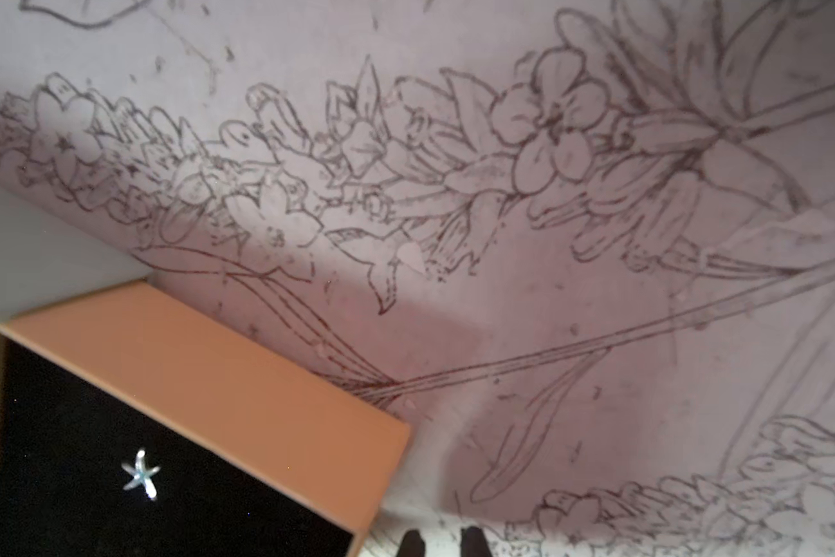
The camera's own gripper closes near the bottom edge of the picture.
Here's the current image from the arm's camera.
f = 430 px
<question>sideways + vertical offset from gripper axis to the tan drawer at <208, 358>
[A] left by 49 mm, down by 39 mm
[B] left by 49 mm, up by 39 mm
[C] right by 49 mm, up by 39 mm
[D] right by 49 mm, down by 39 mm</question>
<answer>B</answer>
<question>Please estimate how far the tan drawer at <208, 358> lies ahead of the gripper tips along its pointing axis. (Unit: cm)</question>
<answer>1.2 cm</answer>
